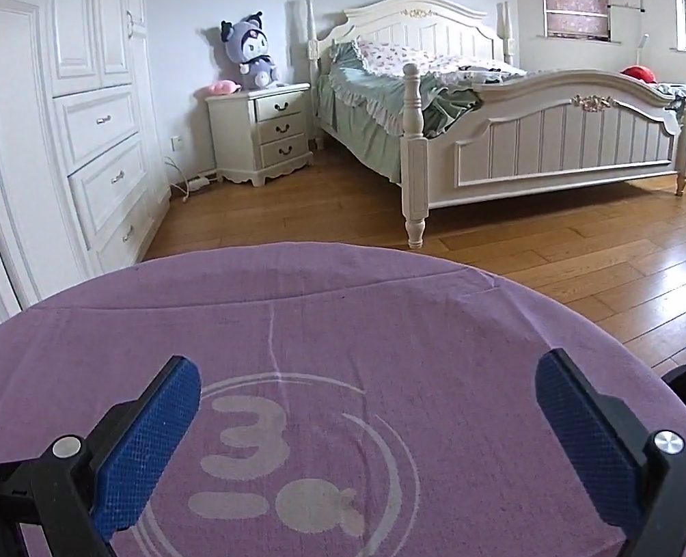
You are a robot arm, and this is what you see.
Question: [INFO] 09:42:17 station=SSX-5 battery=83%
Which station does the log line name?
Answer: SSX-5

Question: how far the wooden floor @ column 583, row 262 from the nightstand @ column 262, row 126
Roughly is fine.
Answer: approx. 200 cm

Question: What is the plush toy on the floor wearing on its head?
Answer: The plush toy is not on the floor; it sits on top of the nightstand and has a dark, pointed-eared hood.

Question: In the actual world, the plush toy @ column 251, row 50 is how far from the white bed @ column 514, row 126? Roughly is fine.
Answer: approx. 189 cm

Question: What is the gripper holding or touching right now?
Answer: Nothing, it's empty

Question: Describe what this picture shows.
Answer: An open gripper with blue pads is over a purple cloth with a pale printed design, in a bedroom with a cream bed, drawers and a wooden floor.

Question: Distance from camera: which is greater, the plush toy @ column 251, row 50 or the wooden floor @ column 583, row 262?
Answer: the plush toy

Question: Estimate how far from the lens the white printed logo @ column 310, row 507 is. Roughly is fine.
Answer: approx. 18 cm

